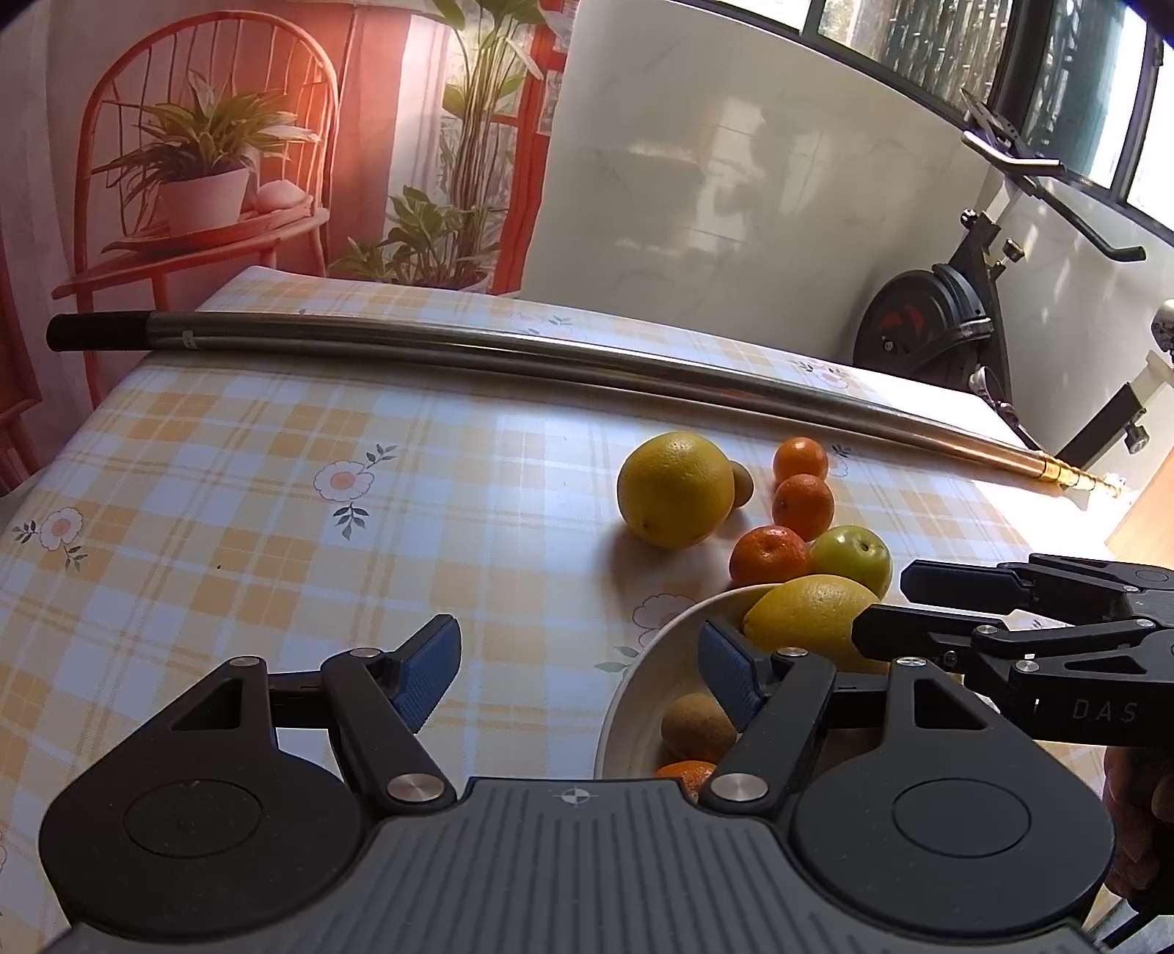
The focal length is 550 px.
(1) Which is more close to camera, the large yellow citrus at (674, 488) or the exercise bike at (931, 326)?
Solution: The large yellow citrus, it seems.
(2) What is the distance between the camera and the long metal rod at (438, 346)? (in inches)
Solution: The camera is 13.6in from the long metal rod at (438, 346).
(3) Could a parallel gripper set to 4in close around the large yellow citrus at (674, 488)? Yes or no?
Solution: Yes
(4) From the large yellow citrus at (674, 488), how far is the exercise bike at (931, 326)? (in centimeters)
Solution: It's about 126.1cm.
